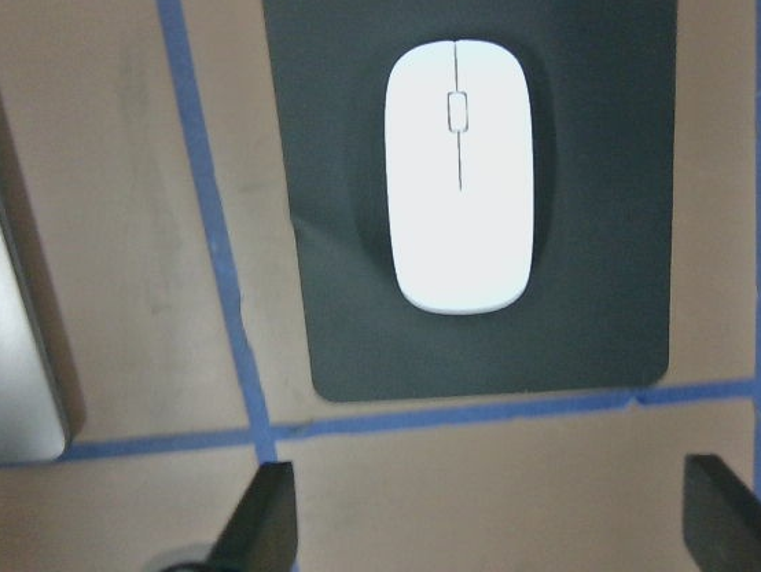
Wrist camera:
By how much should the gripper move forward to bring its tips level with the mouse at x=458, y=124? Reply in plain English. The along-axis distance from the fingertips to the mouse at x=458, y=124 works out to 9.6 centimetres.
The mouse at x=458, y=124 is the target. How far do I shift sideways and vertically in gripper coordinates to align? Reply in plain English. To center the mouse at x=458, y=124 on the tool axis, the gripper moves 0.5 centimetres to the left and 9.6 centimetres up.
